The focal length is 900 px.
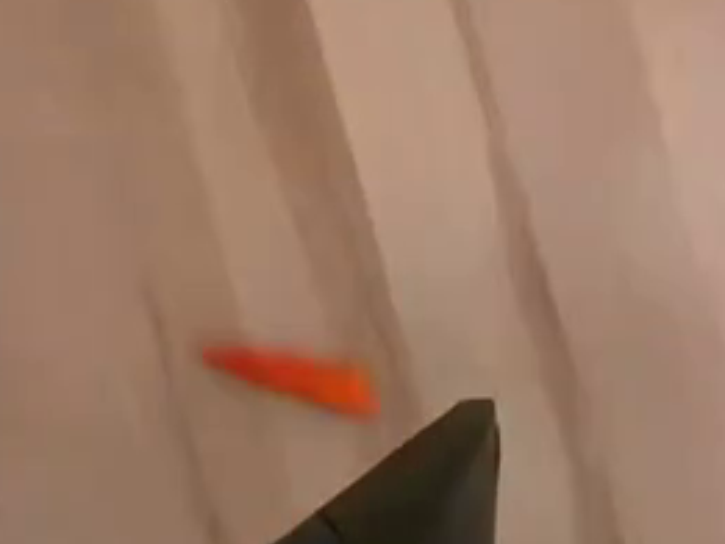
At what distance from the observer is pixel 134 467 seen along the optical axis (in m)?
0.296

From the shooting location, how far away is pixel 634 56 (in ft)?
0.865

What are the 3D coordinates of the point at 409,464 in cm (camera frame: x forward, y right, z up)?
(8.6, 0.5, -1.8)

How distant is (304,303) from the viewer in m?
0.285

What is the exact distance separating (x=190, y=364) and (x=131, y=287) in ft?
0.097

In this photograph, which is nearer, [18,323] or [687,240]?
[687,240]

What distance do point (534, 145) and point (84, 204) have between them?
0.453 feet

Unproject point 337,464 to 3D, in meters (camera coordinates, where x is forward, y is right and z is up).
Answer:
(0.283, -0.006, -0.059)

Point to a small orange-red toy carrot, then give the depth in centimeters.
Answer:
[295, 376], 27.8 centimeters

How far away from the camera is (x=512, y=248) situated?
0.272 m

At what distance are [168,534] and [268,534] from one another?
0.101ft

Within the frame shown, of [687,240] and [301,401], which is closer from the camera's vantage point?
[687,240]

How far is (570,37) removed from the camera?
0.878 ft

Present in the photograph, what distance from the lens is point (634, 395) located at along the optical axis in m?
0.264

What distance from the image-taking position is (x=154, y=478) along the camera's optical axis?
0.969 ft

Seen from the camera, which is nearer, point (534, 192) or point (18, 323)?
point (534, 192)

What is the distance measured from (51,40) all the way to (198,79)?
47 millimetres

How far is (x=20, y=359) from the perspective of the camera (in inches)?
11.96
